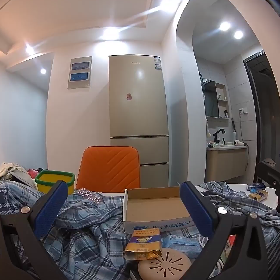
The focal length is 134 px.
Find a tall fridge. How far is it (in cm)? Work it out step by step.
Pixel: (138, 119)
Endpoints: (109, 121), (167, 120)
Apparent size = sqrt((167 - 109)^2 + (121 - 120)^2) = 58 px
Real size ≈ 51.4 cm
Distance from the camera = focal length * real size / apparent size = 134 * 51.4 / 58 = 118.8 cm
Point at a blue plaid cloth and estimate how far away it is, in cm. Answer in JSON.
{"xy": [84, 225], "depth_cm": 23.5}
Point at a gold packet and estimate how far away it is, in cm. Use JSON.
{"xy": [143, 243], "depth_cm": 16.7}
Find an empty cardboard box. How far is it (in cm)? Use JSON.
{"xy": [154, 206], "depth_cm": 37.7}
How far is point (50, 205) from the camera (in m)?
0.07
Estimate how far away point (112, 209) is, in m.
0.35
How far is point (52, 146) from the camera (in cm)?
161.8
